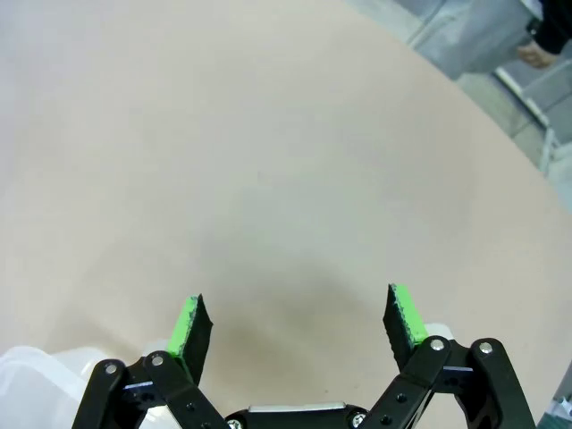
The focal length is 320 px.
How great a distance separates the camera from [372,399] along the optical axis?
9.58 inches

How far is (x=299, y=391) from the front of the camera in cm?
23.6

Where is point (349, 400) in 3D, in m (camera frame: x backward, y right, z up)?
(-0.240, 0.053, -0.150)

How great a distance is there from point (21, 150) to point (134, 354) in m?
0.211

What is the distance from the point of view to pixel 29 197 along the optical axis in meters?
0.221

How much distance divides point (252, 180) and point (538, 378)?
1.297ft

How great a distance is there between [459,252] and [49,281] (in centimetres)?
36.1

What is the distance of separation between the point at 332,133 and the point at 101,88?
20.9cm

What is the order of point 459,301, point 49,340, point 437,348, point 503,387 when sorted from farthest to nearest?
point 459,301 → point 49,340 → point 437,348 → point 503,387

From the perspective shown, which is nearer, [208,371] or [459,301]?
[208,371]

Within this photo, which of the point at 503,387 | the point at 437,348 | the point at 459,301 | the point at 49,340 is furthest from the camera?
the point at 459,301

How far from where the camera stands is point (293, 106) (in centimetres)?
26.0

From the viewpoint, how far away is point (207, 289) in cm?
23.6

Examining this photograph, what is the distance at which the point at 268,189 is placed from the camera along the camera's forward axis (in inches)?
9.84

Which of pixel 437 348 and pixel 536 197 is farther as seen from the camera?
pixel 536 197

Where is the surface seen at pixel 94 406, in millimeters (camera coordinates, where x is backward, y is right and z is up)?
(-76, -59, -57)

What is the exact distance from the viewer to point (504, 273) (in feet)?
0.897

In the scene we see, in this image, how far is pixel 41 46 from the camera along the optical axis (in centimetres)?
23.5

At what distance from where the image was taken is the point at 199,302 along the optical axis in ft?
0.445

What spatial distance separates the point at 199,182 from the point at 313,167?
3.55 inches

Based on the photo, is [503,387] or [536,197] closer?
[503,387]

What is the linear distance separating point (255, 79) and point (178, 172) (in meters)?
0.103

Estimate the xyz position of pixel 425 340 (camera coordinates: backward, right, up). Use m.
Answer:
(-0.102, 0.049, -0.042)
